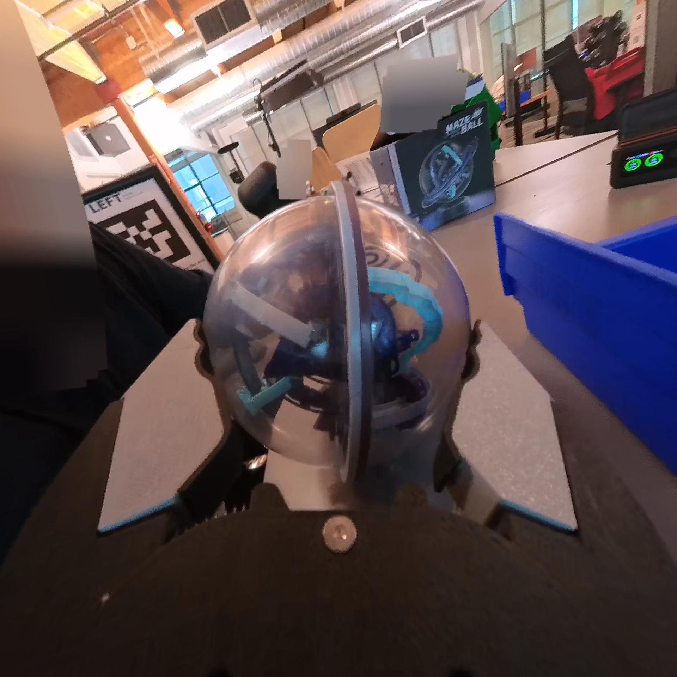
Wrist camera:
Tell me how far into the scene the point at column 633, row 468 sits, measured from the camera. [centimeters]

13.5

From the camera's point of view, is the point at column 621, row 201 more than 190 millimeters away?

yes

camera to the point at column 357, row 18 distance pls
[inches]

191.7

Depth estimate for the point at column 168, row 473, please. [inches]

2.5

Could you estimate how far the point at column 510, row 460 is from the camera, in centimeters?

6.6

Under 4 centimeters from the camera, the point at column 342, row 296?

no

